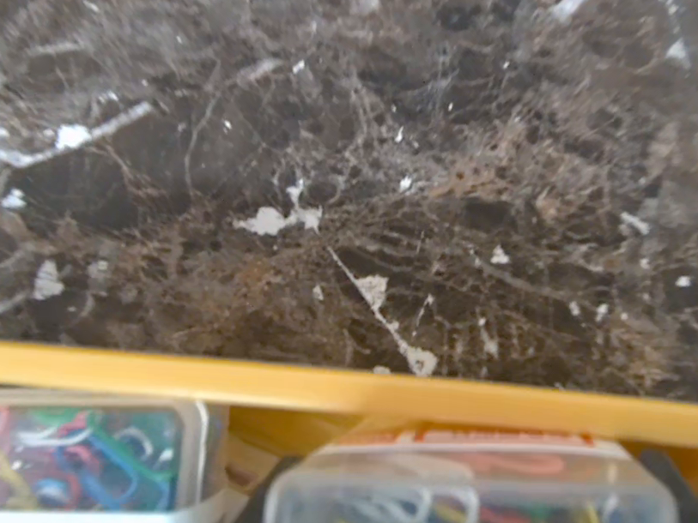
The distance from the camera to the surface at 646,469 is 0.08 meters.
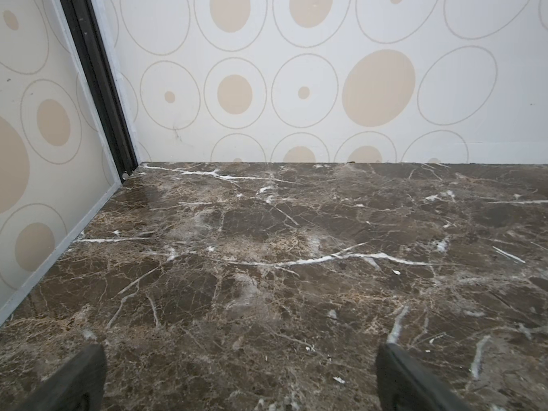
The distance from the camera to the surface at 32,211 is 0.31 meters.
